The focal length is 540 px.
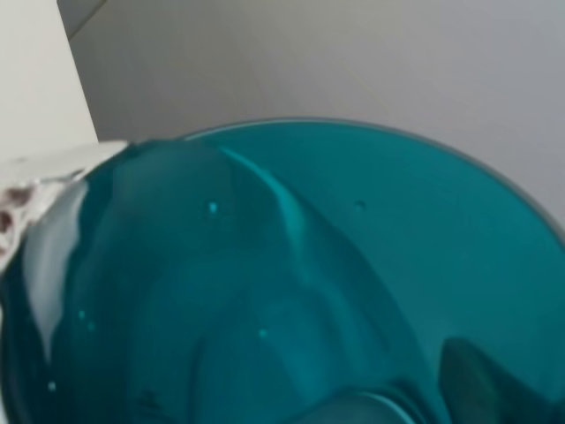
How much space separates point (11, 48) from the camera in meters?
0.24

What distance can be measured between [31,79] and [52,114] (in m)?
0.02

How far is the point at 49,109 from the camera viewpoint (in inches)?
9.70

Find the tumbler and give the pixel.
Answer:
(291, 291)

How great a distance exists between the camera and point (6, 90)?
0.766 feet

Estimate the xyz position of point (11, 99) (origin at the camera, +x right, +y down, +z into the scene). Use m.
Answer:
(-0.117, -0.049, 0.234)

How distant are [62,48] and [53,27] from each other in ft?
0.04

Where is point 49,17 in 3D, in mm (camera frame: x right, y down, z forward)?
(-114, -95, 264)

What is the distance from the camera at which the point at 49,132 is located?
24.2cm

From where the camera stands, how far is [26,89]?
0.791 ft

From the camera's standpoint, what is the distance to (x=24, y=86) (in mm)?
241

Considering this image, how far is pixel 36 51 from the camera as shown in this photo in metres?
0.25

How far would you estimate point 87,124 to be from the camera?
0.26 m
